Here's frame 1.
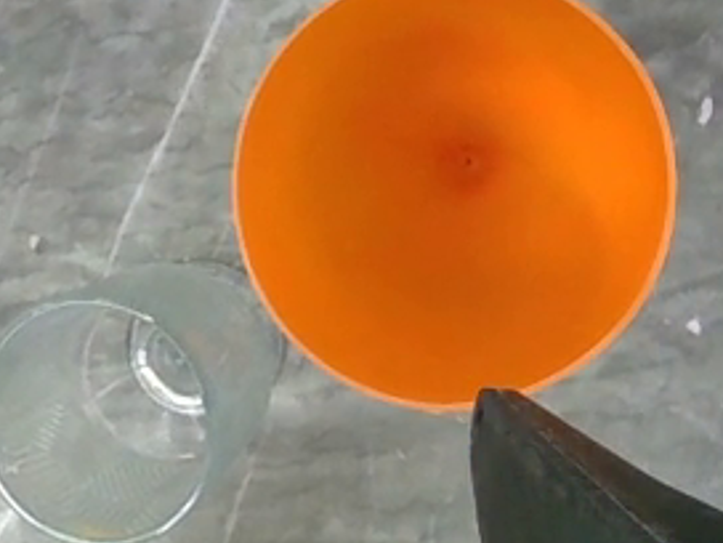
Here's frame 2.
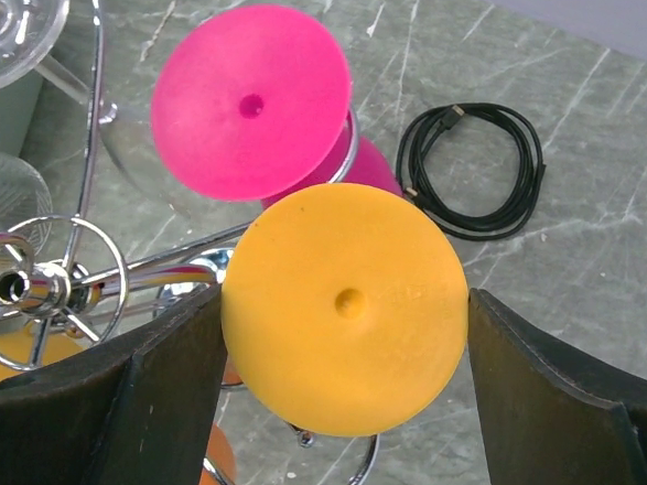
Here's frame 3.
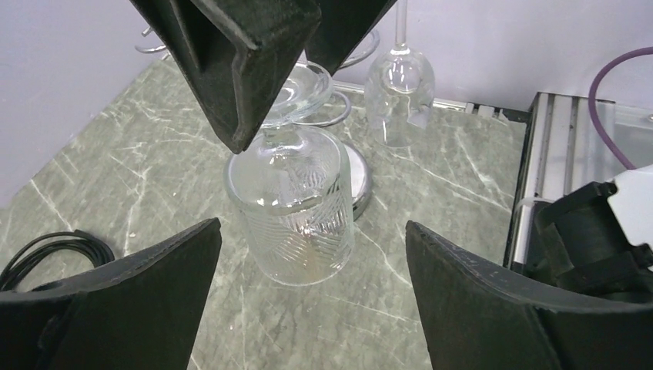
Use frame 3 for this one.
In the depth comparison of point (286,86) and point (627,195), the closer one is point (286,86).
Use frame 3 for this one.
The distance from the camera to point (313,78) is 0.149 m.
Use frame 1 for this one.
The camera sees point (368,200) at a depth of 0.263 m.
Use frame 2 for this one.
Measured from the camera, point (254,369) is 0.144 m away.
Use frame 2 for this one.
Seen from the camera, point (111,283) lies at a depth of 0.204 m.
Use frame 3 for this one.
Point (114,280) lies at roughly 0.078 m from the camera.
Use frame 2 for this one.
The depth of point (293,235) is 0.150 m.
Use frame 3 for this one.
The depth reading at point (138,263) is 0.092 m.
